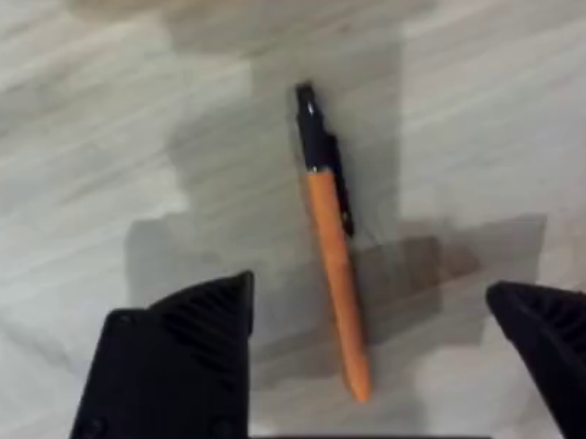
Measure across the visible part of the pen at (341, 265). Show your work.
True size ≈ 14.4 cm
Opposite edges: (306, 84), (368, 398)
Size in the image = √((368 - 306)² + (398 - 84)²) = 320 px
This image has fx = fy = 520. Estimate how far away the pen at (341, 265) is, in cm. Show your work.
Distance = focal length × true size / size in the image = 520 × 14.4 / 320 = 23.4 cm
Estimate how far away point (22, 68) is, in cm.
20.1
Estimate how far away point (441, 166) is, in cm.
22.4
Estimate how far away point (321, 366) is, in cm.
25.0
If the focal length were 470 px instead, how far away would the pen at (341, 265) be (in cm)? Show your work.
Distance = focal length × true size / size in the image = 470 × 14.4 / 320 = 21.1 cm
